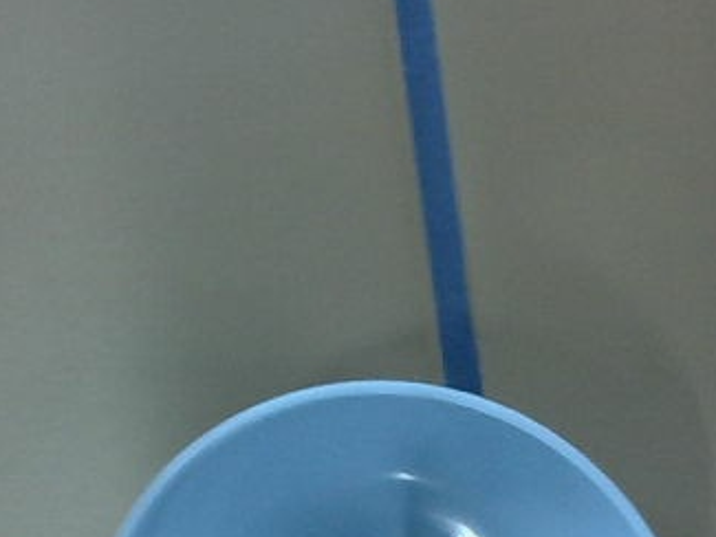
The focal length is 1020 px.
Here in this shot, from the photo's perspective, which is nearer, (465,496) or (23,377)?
(465,496)

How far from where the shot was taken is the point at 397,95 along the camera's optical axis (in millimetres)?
257

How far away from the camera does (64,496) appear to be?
0.26 metres

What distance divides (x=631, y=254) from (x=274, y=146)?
0.09 metres

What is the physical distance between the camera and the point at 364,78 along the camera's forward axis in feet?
0.84

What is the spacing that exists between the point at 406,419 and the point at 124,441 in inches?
3.10

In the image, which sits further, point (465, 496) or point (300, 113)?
point (300, 113)

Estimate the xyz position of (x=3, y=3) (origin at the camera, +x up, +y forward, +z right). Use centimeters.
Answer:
(6.7, 26.3, -8.9)

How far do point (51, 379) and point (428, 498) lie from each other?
0.328ft

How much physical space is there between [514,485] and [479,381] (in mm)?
34

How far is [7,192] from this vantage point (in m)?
0.26

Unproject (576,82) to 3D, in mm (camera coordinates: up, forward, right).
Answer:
(46, 254, 54)

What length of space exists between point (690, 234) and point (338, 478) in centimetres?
10.5

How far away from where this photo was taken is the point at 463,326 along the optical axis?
0.25 metres

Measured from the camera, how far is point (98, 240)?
10.25 inches

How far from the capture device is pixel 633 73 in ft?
0.83

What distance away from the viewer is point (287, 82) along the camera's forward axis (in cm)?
25.8

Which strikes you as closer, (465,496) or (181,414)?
(465,496)

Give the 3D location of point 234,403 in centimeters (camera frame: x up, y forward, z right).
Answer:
(-3.4, 25.8, -3.1)

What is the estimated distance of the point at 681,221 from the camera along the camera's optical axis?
0.25 m

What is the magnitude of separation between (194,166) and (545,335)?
9.7cm
